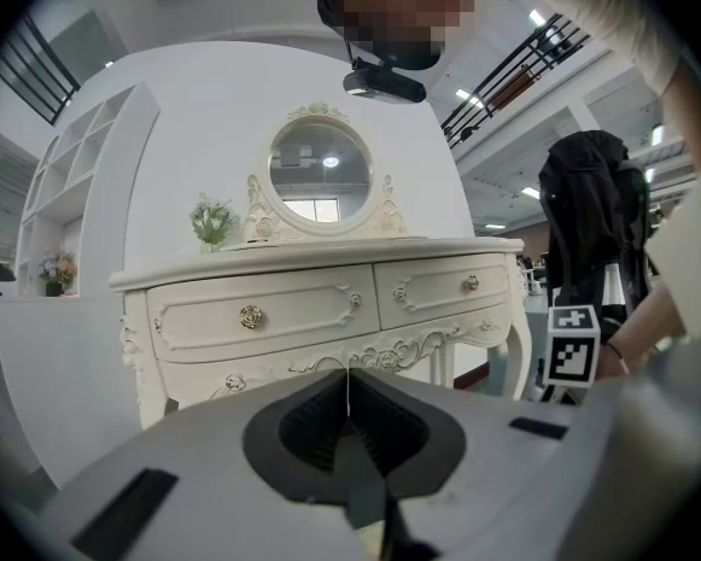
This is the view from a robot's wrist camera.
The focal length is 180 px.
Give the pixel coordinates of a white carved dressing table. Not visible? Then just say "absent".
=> column 320, row 294
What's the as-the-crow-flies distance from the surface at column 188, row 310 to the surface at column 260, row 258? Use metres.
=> 0.135 meters.
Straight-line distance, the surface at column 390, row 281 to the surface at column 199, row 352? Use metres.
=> 0.334 meters.
